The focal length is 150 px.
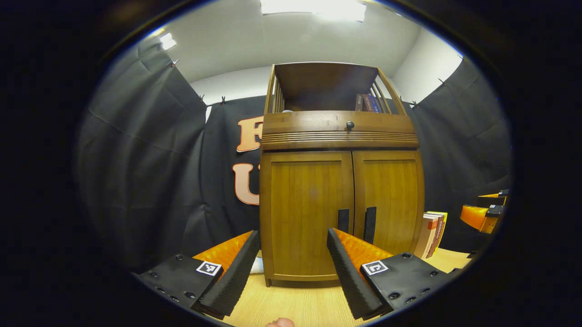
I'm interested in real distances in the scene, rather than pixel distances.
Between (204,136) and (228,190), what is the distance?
0.544m

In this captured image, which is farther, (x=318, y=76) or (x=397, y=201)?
(x=318, y=76)

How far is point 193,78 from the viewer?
5.889 ft

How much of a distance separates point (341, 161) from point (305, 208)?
0.189 m

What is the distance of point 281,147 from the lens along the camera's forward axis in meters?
0.439

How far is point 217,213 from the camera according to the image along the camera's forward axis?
933mm

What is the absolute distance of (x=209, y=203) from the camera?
919mm

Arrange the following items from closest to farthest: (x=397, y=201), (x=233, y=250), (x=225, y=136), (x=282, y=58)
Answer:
(x=233, y=250)
(x=397, y=201)
(x=225, y=136)
(x=282, y=58)

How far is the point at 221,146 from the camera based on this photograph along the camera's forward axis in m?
1.067

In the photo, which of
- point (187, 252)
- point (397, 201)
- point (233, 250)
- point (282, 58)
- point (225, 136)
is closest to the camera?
point (233, 250)

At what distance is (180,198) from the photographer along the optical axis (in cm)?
72.6

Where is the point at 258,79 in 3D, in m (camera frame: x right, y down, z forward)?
(-0.482, -1.415, 1.721)

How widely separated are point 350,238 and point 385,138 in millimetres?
437

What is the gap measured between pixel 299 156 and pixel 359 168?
0.187 meters

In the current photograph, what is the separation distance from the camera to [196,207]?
836mm

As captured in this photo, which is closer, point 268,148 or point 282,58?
point 268,148

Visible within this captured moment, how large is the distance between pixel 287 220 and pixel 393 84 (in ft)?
7.878

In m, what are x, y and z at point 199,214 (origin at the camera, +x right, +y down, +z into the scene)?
(-0.654, 0.400, 0.835)

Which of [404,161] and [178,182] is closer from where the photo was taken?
[404,161]

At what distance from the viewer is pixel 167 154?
2.093 ft

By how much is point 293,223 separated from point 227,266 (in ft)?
1.123

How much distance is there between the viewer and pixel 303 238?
1.238ft

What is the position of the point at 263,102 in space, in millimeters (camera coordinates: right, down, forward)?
(-241, -605, 1118)
